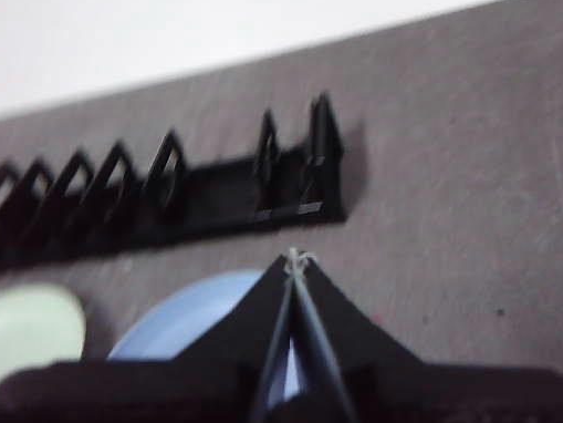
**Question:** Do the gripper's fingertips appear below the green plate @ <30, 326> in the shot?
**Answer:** No

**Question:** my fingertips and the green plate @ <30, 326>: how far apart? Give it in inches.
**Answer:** About 17.5 inches

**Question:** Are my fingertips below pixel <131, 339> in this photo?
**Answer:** No

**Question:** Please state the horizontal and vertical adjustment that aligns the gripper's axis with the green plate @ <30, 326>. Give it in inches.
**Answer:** 10.0 inches to the left and 9.4 inches down

